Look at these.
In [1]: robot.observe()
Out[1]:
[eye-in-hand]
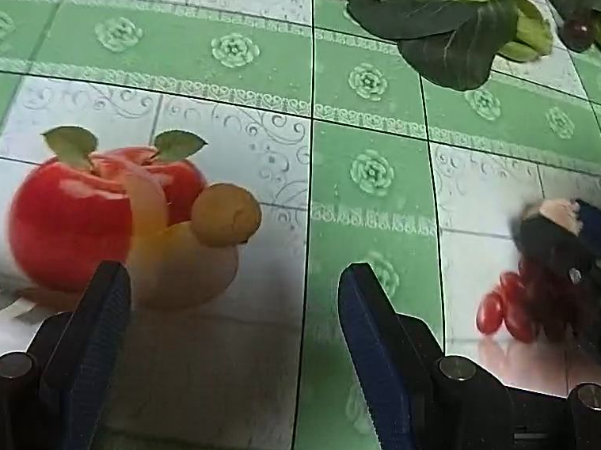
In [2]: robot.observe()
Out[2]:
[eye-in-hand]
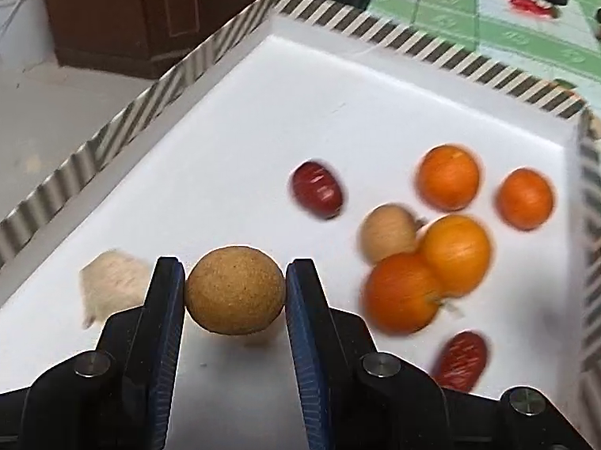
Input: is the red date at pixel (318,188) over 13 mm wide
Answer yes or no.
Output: Yes.
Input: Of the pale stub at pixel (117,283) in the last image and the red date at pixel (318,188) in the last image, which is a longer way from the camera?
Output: The red date.
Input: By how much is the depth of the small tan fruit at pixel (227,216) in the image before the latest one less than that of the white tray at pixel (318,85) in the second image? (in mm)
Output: 103 mm.
